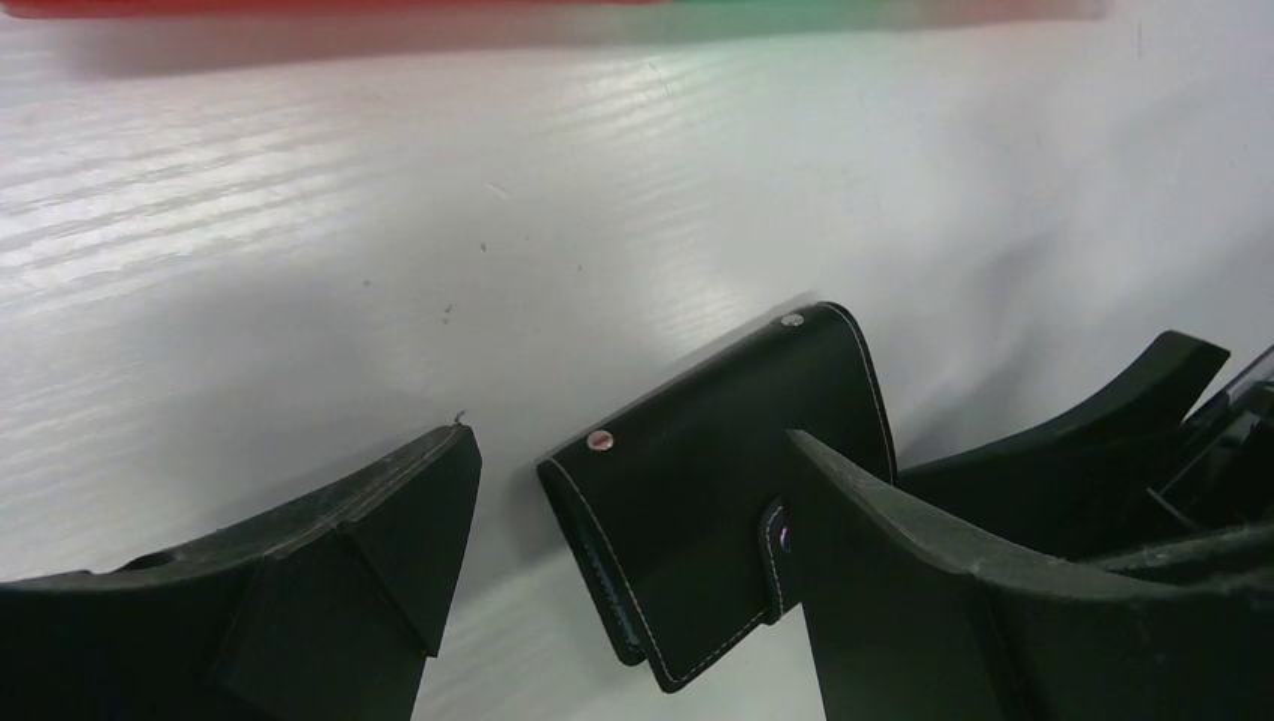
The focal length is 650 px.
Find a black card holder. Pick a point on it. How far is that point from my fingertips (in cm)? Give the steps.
Where the fingertips would meet: pixel (625, 440), depth ≈ 14.9 cm
Black card holder: pixel (661, 484), depth ≈ 17.4 cm
Ahead = object depth - fingertip depth = 17.4 - 14.9 = 2.5 cm
Right of the fingertips ≈ 0.9 cm
Down from the fingertips ≈ 1.4 cm
Distance = √(ahead² + right² + down²) = √(2.5² + 0.9² + 1.4²) = 3.0 cm
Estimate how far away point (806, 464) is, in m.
0.122
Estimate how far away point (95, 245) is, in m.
0.120
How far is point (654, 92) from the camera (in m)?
0.177
